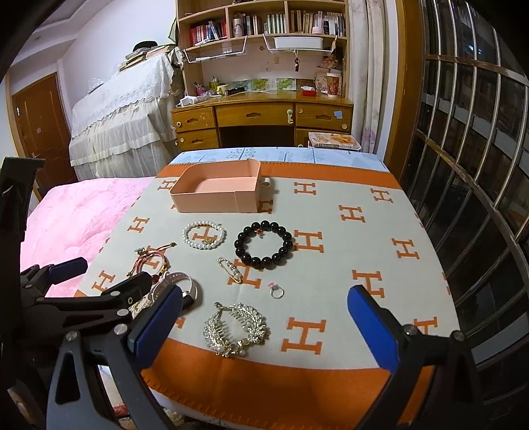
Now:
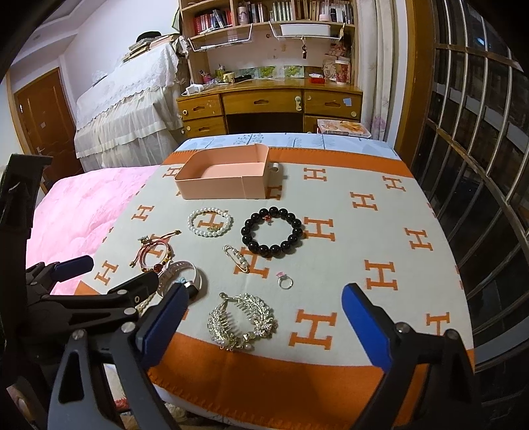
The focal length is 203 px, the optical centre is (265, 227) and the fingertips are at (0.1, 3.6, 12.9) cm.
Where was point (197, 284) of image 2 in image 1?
[192, 294]
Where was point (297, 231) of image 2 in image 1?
[287, 243]
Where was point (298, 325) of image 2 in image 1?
[289, 332]
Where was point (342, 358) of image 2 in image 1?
[332, 362]
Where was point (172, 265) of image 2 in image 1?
[168, 276]
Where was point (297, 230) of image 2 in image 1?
[288, 243]
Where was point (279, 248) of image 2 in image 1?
[270, 260]
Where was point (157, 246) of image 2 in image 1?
[154, 258]
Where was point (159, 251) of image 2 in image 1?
[155, 262]
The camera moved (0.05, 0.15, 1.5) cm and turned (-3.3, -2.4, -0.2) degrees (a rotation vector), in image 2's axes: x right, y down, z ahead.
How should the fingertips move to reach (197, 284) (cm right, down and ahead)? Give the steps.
Match in image 1: (192, 294)
Lens distortion: small
With the camera's turn undone = (192, 294) rotated by (3.3, 2.4, 0.2) degrees = (202, 280)
Parallax in x = 202 − 197 = 5 px, too small to triangulate
Estimated depth ≈ 24.3 cm
Right of the camera ≈ -8.7 cm
Down from the camera ≈ 7.2 cm
Offset = (right, down, depth) − fingertips = (-8.7, 7.2, 24.3) − (0.1, 3.6, 12.9) = (-8.8, 3.6, 11.4) cm
Is that point where the fingertips would close? no
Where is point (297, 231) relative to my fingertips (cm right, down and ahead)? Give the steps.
Match in image 1: (287, 243)
Lens distortion: small
With the camera's turn undone = (287, 243) rotated by (3.3, 2.4, 0.2) degrees = (296, 231)
Parallax in x = 296 − 297 = -1 px, too small to triangulate
Estimated depth ≈ 28.4 cm
Right of the camera ≈ 4.5 cm
Down from the camera ≈ 0.4 cm
Offset = (right, down, depth) − fingertips = (4.5, 0.4, 28.4) − (0.1, 3.6, 12.9) = (4.4, -3.2, 15.5) cm
Is that point where the fingertips would close? no
